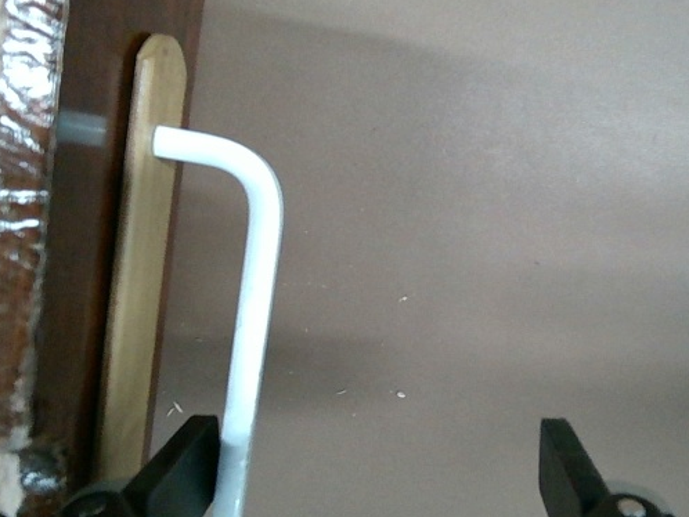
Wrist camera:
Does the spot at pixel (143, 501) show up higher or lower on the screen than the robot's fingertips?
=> lower
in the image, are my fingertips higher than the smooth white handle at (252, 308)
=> no
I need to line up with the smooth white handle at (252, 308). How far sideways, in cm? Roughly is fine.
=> left: 3 cm
